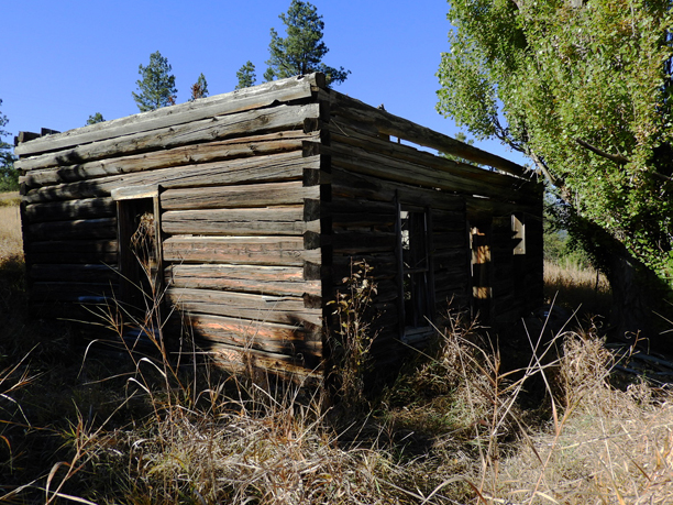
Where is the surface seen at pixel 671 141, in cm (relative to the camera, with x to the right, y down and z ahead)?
(495, -165, 683)

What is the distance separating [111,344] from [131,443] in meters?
3.90

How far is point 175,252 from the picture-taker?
20.5 ft

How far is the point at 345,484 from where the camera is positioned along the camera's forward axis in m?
2.93

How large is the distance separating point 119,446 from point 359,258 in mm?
3187

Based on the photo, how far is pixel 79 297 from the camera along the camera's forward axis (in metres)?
7.33

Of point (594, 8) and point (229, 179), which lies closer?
point (229, 179)

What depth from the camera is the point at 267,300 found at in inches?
213

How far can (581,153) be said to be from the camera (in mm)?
7492

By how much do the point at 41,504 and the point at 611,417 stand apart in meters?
4.53

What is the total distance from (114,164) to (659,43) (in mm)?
8758

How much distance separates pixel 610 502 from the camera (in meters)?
2.57

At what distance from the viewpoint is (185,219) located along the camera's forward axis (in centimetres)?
615

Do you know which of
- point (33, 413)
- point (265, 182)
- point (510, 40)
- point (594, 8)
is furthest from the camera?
point (510, 40)

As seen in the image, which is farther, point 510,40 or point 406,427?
point 510,40

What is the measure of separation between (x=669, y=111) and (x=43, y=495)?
8.79 meters

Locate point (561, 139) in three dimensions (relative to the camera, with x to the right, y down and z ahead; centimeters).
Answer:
(369, -187, 753)

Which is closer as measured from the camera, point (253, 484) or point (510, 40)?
point (253, 484)

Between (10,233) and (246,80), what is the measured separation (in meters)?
17.6

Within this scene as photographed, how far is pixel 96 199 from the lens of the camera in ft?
23.5

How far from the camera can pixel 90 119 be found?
38689 millimetres

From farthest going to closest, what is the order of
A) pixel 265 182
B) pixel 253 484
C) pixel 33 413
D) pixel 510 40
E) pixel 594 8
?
pixel 510 40 > pixel 594 8 > pixel 265 182 > pixel 33 413 > pixel 253 484

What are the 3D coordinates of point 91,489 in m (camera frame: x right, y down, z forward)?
(-1.76, 1.70, 3.22)
